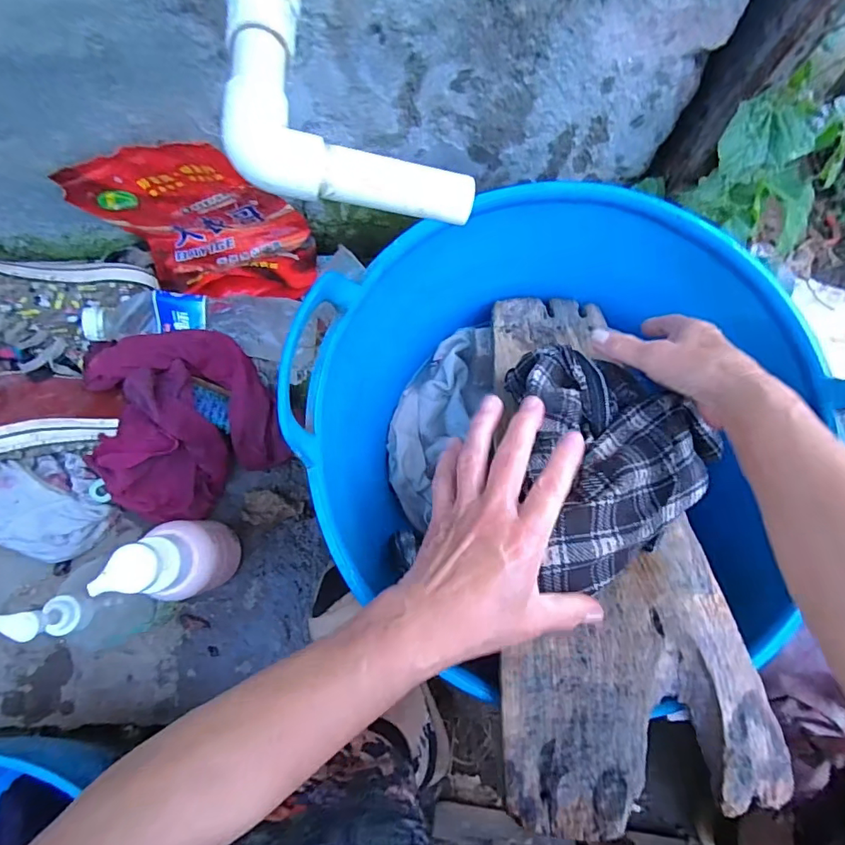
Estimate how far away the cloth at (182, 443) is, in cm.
48.7
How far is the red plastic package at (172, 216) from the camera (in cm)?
49.8
